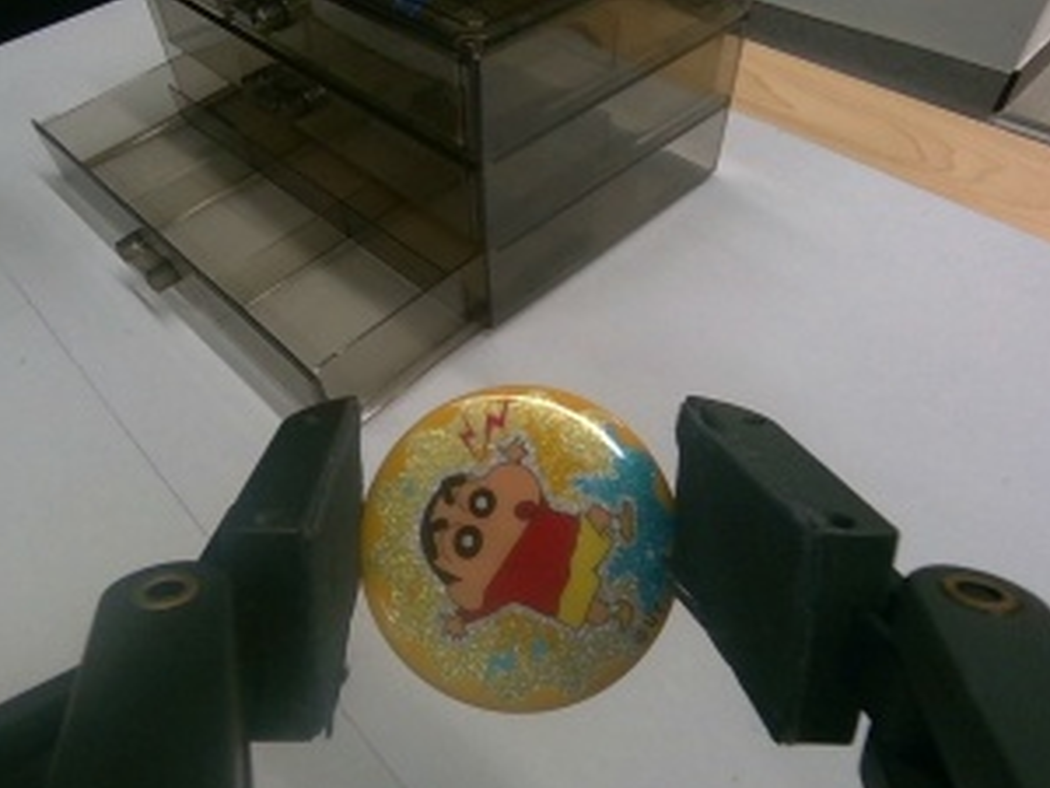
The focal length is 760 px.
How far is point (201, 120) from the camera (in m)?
0.375
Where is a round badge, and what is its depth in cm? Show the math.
Pixel: (519, 499)
Opposite edges: (516, 390), (516, 709)
Size in the image = 709 − 390 = 319 px
Actual size ≈ 3.7 cm
Distance from the camera = focal length × actual size ÷ size in the image = 760 × 3.7 ÷ 319 = 8.8 cm
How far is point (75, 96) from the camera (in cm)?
41.1
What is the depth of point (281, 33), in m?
0.269
